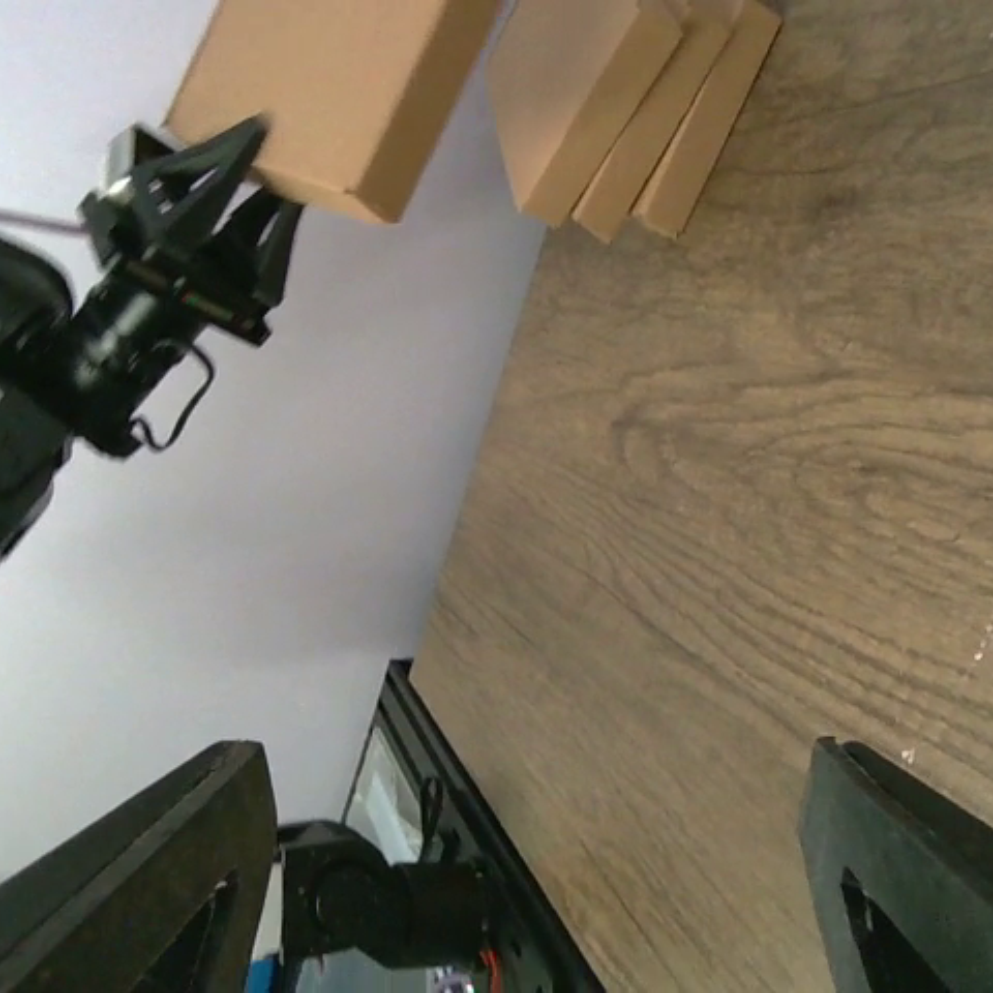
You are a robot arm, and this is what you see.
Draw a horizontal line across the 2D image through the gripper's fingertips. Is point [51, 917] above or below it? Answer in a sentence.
In the 2D image, point [51, 917] is below the gripper's fingertips.
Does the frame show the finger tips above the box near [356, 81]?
No.
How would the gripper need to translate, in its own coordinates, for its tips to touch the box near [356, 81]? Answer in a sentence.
It's 8.5 cm left, 8.8 cm up and 34.5 cm forward.
